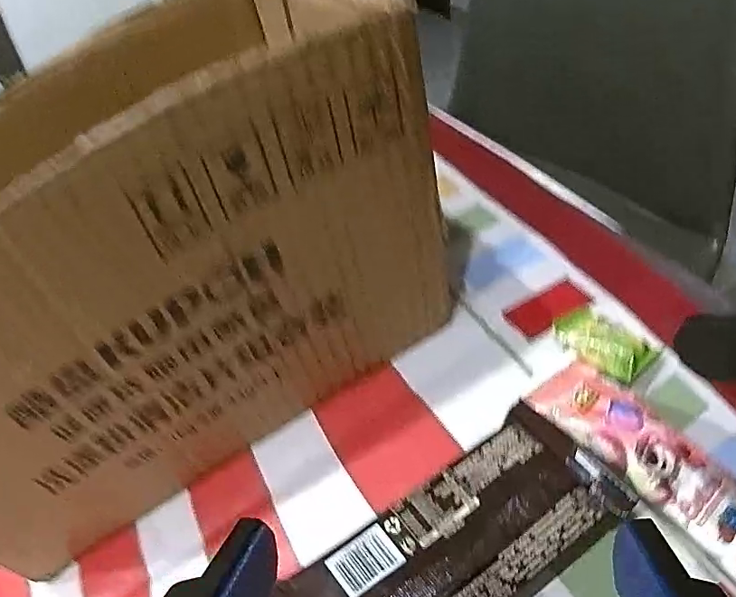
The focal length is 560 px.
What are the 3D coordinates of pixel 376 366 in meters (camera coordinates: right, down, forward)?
(0.004, 0.029, 0.241)

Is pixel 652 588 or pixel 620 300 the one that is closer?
pixel 652 588

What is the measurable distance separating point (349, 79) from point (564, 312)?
0.152 meters

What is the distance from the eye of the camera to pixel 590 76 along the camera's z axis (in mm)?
594

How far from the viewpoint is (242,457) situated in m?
0.227

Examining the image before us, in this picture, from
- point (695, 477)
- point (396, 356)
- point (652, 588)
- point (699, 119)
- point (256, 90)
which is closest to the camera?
point (652, 588)

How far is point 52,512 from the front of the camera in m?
0.181

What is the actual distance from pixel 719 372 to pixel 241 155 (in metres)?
0.135

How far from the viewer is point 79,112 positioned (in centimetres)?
23.5

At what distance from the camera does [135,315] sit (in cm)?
15.7

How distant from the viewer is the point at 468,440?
0.211 m

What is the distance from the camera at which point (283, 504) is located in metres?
0.208

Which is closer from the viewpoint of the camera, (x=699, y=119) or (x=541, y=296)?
(x=541, y=296)

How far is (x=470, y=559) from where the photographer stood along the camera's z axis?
0.540 ft

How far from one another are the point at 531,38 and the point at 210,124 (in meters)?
0.625

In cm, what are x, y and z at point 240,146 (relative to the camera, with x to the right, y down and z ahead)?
(-3.5, -4.1, 14.3)

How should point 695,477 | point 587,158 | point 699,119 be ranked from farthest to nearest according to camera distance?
point 587,158, point 699,119, point 695,477

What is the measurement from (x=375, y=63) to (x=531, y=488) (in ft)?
0.480

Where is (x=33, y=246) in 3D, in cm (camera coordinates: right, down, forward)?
(-8.7, -1.7, 12.6)

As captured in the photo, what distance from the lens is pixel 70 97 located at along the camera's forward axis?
22.8 cm

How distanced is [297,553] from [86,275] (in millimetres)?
126

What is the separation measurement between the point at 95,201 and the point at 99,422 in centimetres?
8.1

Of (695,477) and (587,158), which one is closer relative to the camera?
(695,477)
